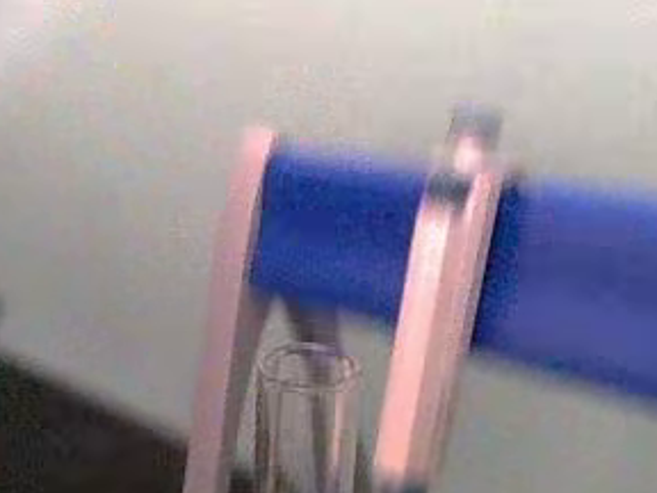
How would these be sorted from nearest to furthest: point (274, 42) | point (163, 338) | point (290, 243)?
1. point (290, 243)
2. point (274, 42)
3. point (163, 338)

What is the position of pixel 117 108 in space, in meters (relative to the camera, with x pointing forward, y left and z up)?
(0.661, 0.158, 0.103)

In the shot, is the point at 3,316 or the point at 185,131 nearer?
the point at 185,131

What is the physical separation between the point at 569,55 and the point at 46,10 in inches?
17.08

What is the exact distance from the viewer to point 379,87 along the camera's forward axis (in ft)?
1.646

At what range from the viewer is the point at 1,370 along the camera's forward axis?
0.835 metres

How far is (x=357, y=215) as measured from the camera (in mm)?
386

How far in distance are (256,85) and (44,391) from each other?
386 millimetres

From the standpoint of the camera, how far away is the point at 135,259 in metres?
0.692

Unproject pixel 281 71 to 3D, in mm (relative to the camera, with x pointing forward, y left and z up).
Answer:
(546, 29, 106)

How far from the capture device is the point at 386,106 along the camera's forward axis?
0.503m

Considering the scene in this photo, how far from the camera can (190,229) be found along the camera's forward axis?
2.104 ft

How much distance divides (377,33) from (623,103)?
14.2 centimetres

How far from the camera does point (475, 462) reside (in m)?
0.522

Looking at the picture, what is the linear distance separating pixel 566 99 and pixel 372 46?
117 mm

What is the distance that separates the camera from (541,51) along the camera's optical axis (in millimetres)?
436

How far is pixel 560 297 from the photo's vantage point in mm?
326

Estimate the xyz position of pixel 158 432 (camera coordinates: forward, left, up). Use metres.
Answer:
(0.712, 0.137, -0.149)

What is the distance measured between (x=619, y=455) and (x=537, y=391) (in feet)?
0.166

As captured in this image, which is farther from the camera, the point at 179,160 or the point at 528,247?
the point at 179,160

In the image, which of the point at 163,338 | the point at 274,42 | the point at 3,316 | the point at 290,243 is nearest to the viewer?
the point at 290,243

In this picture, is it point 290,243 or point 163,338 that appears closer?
point 290,243

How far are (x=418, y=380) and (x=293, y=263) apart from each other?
103mm
